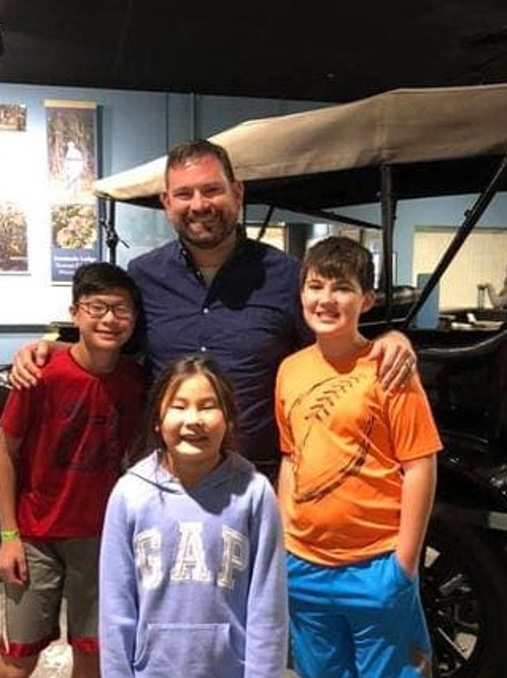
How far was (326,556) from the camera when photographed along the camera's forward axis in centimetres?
186

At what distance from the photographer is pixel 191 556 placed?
153 centimetres

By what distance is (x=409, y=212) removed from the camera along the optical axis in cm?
980

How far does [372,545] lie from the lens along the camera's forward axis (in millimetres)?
1834

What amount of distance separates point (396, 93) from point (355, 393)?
4.35 ft

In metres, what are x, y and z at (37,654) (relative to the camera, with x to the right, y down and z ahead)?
(-0.62, 0.90, 2.21)

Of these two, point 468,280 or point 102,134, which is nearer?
point 102,134

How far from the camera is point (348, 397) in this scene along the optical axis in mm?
1839

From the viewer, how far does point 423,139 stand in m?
2.70

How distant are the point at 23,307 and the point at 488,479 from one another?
7.45 metres

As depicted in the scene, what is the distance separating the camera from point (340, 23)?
23.3 feet

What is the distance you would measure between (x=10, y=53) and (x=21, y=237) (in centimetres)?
193

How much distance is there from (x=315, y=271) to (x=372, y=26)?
5.93 meters

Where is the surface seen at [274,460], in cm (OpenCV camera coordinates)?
(6, 34, 219)

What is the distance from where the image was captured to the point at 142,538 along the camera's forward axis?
157cm

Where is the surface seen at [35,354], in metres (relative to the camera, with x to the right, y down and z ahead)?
(-0.57, 0.04, 2.12)

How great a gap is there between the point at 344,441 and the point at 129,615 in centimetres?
62

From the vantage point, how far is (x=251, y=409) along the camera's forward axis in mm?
2098

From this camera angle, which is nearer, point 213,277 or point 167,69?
point 213,277

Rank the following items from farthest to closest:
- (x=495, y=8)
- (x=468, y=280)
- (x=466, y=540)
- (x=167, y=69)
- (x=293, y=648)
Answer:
(x=468, y=280), (x=167, y=69), (x=495, y=8), (x=466, y=540), (x=293, y=648)

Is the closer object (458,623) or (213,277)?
(213,277)

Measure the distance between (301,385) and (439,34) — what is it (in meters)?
6.24

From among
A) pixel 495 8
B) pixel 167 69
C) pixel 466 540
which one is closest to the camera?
pixel 466 540
